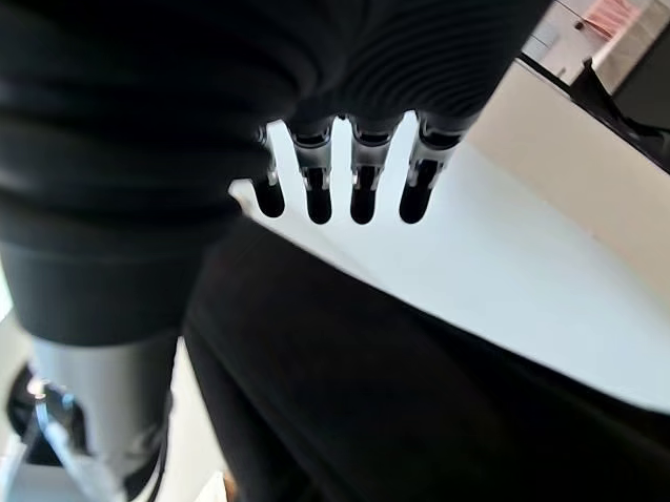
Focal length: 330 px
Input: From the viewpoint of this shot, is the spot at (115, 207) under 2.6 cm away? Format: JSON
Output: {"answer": false}
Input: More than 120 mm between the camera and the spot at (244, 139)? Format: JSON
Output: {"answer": false}
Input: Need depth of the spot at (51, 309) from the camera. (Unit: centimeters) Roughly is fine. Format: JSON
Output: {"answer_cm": 7}
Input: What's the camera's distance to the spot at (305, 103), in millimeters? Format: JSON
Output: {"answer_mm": 95}
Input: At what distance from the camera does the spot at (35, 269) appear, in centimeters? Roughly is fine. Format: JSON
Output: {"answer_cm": 6}
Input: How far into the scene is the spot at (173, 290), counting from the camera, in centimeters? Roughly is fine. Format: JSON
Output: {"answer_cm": 8}
